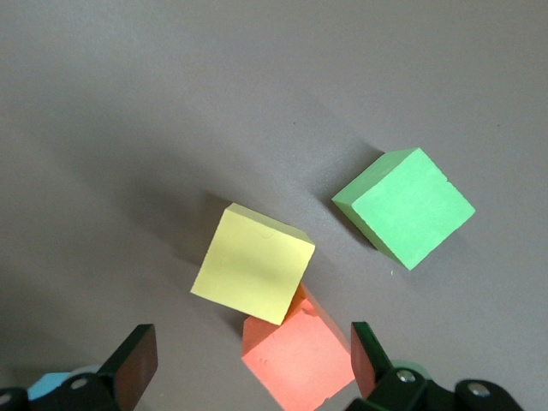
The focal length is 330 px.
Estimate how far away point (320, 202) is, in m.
0.27
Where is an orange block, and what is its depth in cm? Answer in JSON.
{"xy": [300, 357], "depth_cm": 21.5}
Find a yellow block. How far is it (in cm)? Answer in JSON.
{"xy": [258, 257], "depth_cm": 21.3}
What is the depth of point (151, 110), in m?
0.26
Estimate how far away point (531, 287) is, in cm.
28.0
